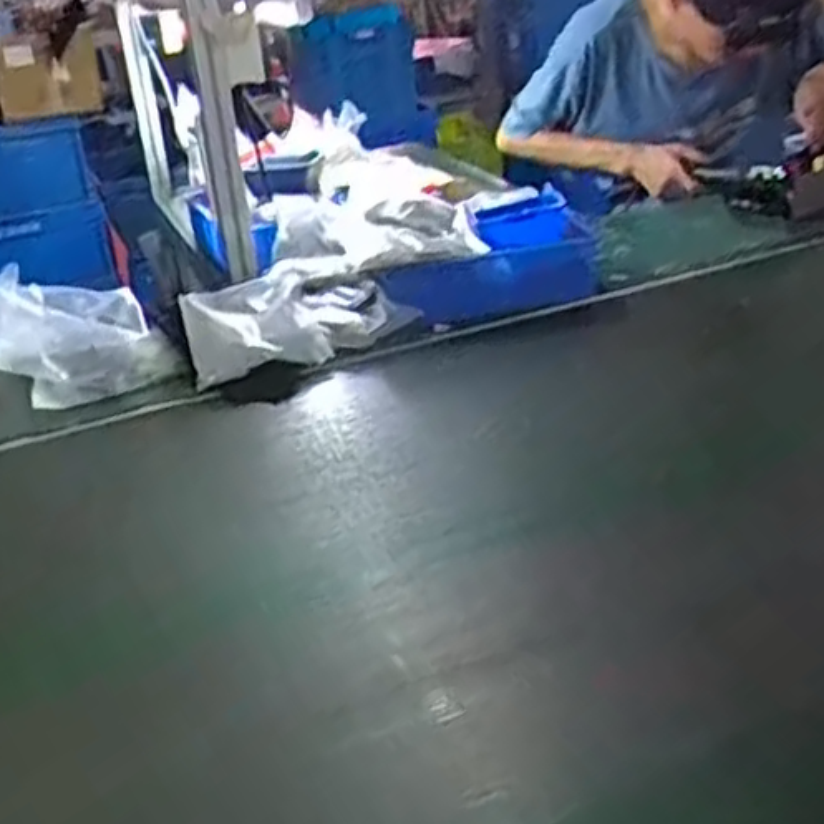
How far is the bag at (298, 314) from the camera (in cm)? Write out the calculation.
Edges: (191, 363), (417, 312)
Physical size ~ 29.7 cm
Size in pixels = sqrt((417 - 191)**2 + (363 - 312)**2) = 232 px
Focal length ~ 1020 px
Distance = focal length * physical size / size in pixels = 1020 * 29.7 / 232 = 130.6 cm
